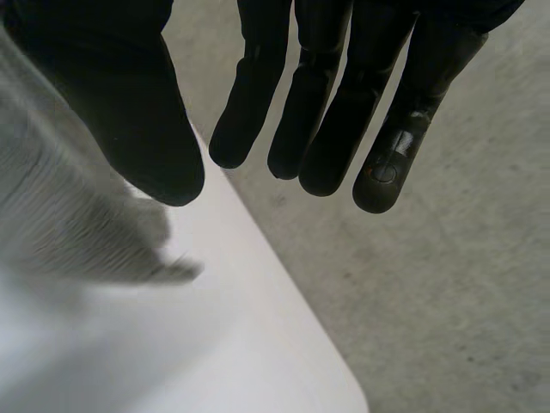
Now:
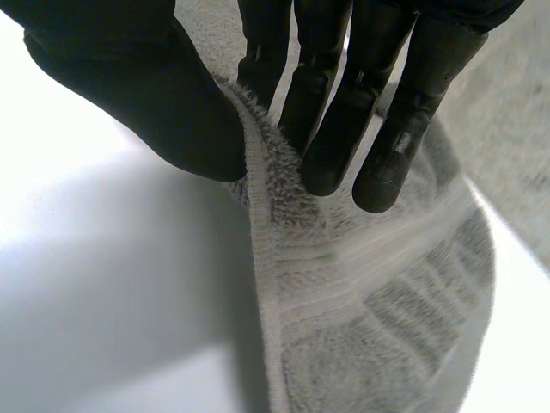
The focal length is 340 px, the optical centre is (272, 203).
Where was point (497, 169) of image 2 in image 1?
[256, 189]
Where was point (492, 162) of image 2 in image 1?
[253, 184]
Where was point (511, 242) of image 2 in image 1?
[257, 244]
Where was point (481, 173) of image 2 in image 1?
[247, 191]
